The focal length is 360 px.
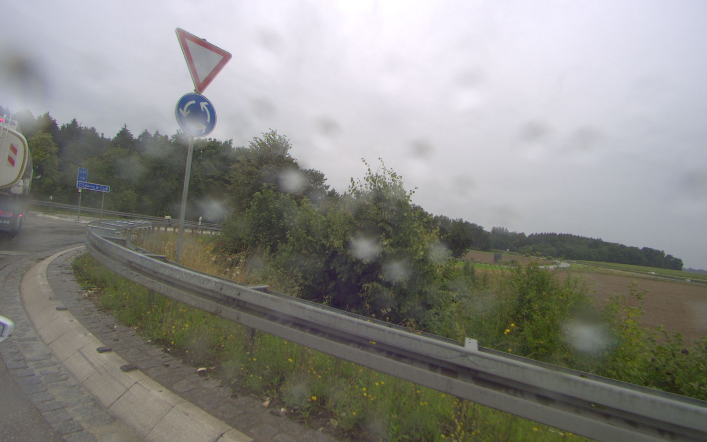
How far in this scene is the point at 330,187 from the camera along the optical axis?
65721 mm

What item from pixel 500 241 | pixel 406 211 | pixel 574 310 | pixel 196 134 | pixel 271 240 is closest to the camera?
pixel 574 310

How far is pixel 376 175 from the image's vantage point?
7885 millimetres

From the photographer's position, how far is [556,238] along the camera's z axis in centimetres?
543

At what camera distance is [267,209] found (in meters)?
13.2

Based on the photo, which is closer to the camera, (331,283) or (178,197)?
(331,283)

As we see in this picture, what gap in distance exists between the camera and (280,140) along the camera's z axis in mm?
19289

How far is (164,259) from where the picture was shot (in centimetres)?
688

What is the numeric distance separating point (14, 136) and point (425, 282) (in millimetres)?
10348

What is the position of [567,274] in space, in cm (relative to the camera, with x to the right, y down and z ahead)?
(305, 61, 522)

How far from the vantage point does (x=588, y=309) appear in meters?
5.00

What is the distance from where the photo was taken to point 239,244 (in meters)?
14.0

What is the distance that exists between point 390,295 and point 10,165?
379 inches

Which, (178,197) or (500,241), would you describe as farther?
(178,197)

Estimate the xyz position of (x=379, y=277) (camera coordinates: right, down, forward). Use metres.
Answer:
(0.54, 0.97, 7.84)

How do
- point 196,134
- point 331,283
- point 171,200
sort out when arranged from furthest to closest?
1. point 171,200
2. point 331,283
3. point 196,134

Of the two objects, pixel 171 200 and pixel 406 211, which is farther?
pixel 171 200

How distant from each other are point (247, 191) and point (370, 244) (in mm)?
12078

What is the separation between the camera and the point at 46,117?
9158 mm

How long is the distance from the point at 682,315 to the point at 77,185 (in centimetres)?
9634

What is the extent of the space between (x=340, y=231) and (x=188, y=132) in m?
3.74

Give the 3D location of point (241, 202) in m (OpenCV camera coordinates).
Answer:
(-6.02, -1.47, 19.18)

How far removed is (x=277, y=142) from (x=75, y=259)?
1291 centimetres
